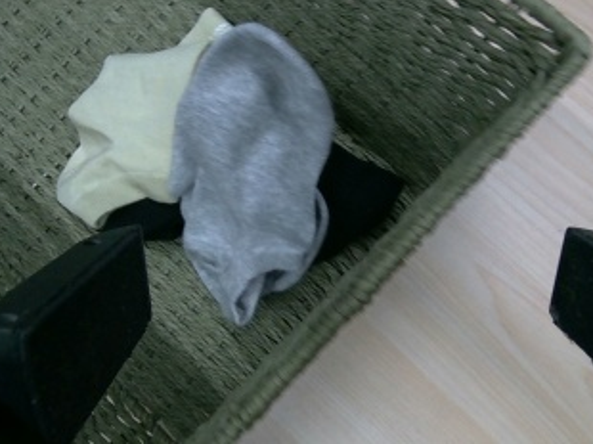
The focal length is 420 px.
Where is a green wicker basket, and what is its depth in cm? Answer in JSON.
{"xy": [444, 60], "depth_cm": 20.2}
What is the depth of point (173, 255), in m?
0.256
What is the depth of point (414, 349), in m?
0.249
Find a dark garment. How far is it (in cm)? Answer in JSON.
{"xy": [360, 188], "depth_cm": 22.3}
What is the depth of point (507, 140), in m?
0.137
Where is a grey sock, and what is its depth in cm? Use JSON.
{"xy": [253, 113], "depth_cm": 18.6}
